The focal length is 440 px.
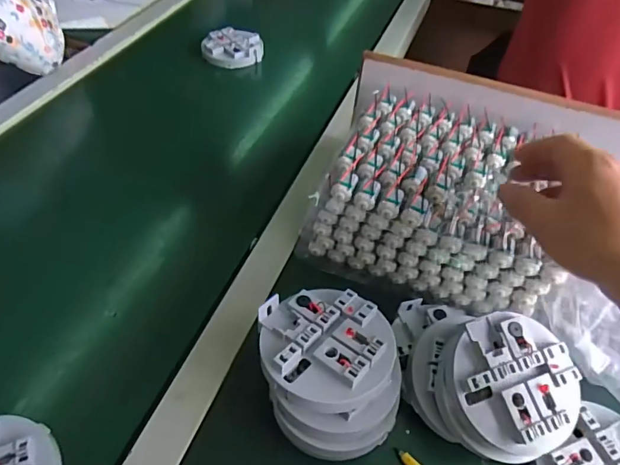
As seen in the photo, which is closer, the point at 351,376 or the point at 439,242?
the point at 351,376

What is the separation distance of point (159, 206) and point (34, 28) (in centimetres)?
59.0

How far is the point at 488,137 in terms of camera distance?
1.505 ft

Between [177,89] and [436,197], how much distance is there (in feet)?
3.103

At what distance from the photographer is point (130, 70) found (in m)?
1.028

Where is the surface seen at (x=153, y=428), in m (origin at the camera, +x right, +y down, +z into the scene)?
(-0.126, 0.158, 0.354)

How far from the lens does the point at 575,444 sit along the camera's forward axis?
1.154 feet

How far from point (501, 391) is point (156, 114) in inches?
41.51

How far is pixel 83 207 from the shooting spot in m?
0.956

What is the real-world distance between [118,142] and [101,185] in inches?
4.38

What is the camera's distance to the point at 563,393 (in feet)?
1.091

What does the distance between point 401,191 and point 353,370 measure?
0.559ft

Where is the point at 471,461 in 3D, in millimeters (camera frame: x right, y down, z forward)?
(131, 186, 357)

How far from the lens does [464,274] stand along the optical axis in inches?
16.36

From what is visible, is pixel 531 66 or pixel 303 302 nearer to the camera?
pixel 303 302

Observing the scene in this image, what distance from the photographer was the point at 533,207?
32.2 cm

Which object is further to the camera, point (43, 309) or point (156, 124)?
point (156, 124)

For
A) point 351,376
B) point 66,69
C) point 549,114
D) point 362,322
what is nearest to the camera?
point 351,376

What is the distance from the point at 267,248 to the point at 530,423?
288 mm

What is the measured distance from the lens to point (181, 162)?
4.087 feet

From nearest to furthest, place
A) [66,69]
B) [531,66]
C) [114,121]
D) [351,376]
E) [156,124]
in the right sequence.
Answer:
1. [351,376]
2. [66,69]
3. [531,66]
4. [114,121]
5. [156,124]

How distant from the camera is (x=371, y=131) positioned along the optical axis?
44.8 centimetres

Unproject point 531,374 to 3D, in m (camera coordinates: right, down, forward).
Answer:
(0.168, 0.108, 0.333)
